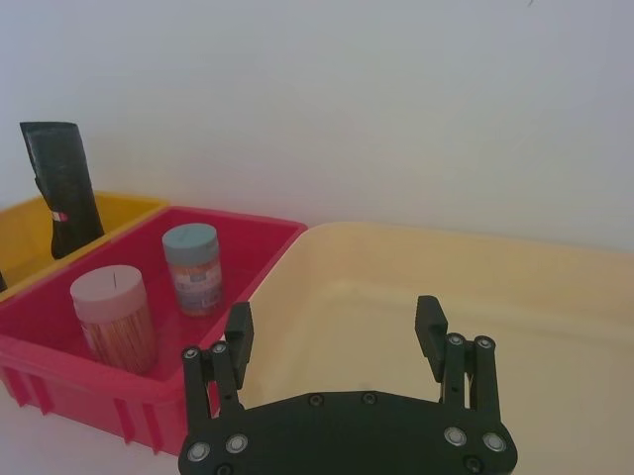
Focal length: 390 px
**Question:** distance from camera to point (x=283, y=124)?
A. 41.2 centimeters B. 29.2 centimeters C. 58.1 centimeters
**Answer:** A.

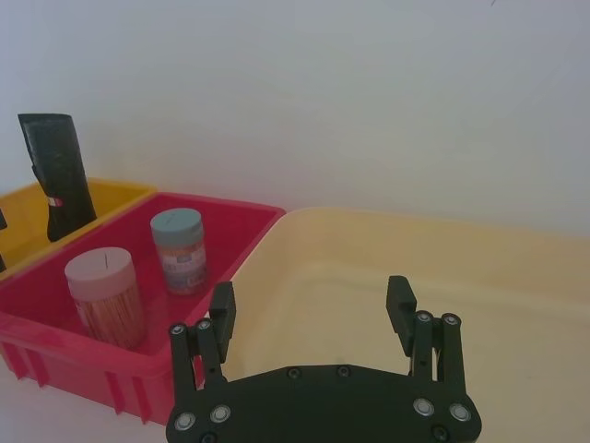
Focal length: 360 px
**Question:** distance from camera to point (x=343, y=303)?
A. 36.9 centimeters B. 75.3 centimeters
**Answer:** A.

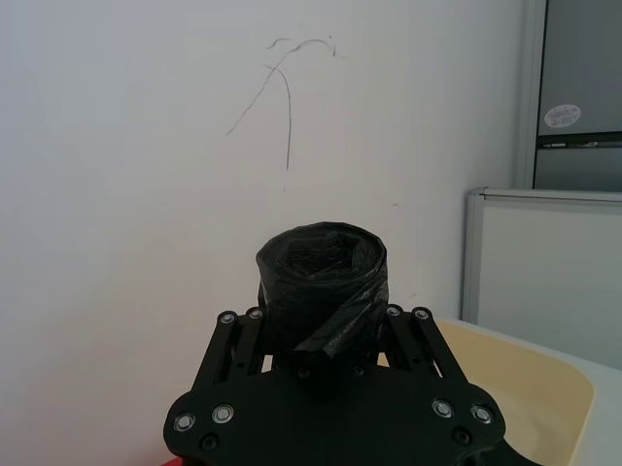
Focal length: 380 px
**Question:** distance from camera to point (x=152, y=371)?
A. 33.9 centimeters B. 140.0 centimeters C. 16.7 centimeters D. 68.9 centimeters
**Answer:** A.

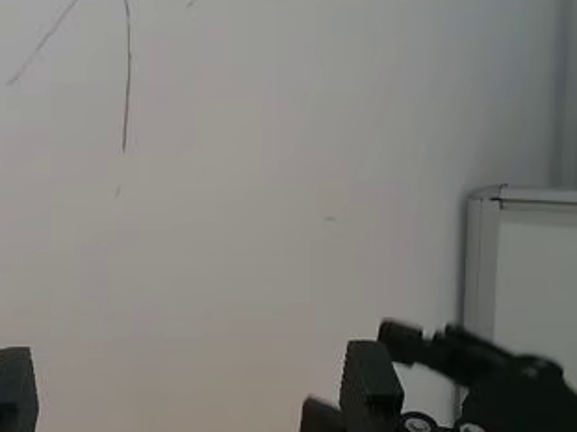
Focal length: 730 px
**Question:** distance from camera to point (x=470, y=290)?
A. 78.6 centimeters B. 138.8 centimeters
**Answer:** A.

